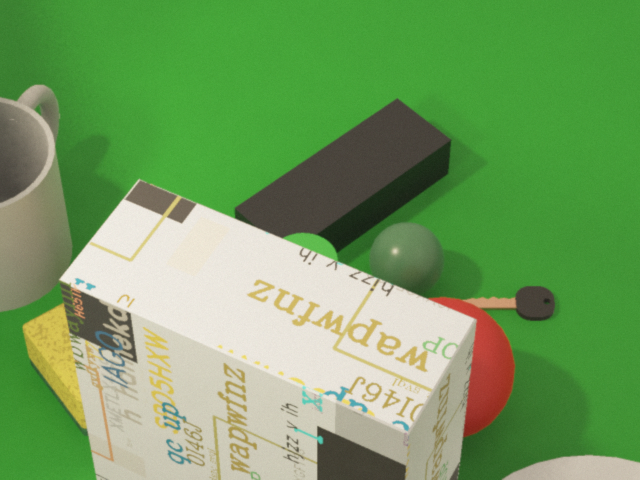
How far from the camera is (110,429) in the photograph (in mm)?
763

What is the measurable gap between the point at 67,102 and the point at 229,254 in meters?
0.346

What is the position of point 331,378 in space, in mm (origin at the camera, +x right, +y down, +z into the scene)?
(4, 53, 659)

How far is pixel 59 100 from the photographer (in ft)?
3.329

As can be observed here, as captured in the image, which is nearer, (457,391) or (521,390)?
(457,391)

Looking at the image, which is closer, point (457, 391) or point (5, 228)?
point (457, 391)

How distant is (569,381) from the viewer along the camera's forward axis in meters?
0.889

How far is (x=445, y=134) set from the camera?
99.8 cm

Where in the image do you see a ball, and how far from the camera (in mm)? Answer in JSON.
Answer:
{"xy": [407, 257], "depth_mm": 894}

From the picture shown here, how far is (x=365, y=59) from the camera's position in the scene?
1036mm

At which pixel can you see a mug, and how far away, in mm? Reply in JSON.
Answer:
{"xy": [37, 208], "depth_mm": 876}

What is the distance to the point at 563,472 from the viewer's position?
0.834 metres

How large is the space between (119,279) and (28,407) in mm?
213

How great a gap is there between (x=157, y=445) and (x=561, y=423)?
0.227 m

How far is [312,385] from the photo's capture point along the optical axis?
657 millimetres

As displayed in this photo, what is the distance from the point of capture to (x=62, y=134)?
99.8 centimetres

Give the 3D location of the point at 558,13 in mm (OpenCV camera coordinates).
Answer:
(146, -139, 1061)

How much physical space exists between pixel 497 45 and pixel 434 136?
113 mm

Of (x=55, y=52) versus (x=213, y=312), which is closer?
(x=213, y=312)
